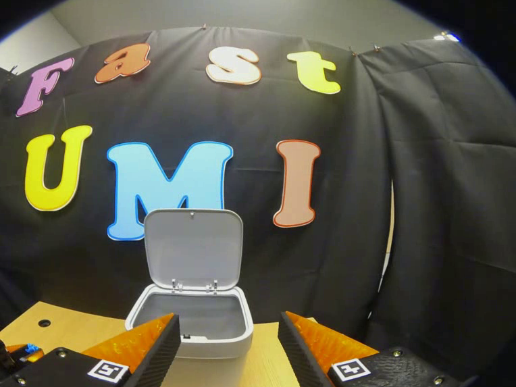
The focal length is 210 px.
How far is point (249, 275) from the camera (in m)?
0.65
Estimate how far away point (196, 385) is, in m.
0.29
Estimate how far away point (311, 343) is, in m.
0.10
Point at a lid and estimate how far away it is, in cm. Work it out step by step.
Pixel: (192, 238)
Endpoints: (146, 249), (241, 249)
Apparent size = 241 - 146 = 95 px
True size ~ 18.6 cm
Distance from the camera = focal length * true size / apparent size = 210 * 18.6 / 95 = 41.1 cm
